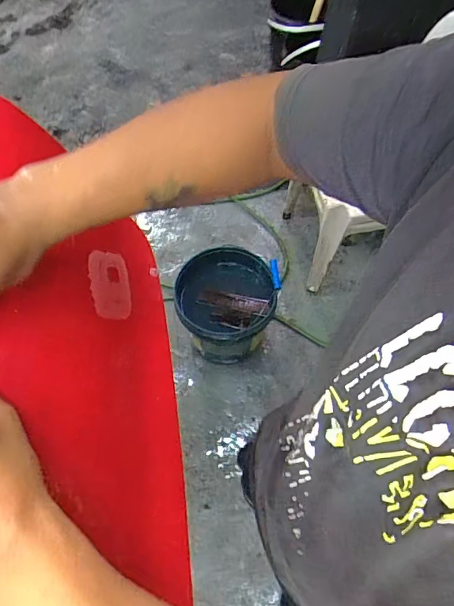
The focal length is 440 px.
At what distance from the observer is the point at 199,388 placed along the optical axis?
152.3cm

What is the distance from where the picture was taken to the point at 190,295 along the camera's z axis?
1.415 metres

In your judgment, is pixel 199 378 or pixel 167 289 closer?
pixel 199 378

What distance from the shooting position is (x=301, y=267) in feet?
5.760

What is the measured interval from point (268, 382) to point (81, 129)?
5.131ft

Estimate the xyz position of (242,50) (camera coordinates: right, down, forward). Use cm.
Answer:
(8.8, -144.8, 252.9)

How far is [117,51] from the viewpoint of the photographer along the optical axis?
240.3cm

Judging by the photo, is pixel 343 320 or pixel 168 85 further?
pixel 168 85

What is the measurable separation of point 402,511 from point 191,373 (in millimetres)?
1288

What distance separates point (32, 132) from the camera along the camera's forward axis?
0.557 meters

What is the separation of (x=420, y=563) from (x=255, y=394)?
4.148 feet

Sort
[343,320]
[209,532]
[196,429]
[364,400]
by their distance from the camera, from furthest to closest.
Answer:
[343,320] > [196,429] > [209,532] > [364,400]

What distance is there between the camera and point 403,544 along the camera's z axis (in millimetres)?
277

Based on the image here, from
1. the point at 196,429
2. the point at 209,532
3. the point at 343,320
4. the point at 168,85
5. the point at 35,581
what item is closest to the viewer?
the point at 35,581

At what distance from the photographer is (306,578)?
1.308ft

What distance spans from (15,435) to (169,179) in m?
0.225

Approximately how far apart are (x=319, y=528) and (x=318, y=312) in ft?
4.360

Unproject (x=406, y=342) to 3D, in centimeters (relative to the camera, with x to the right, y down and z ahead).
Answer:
(11.6, 2.6, 28.6)

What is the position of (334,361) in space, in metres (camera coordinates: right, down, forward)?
(0.380, 0.206, 1.563)

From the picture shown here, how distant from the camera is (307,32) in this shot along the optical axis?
2059mm

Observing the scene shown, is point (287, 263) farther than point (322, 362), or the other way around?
point (287, 263)

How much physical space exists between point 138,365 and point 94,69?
2353mm

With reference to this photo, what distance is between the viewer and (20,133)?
0.562 m
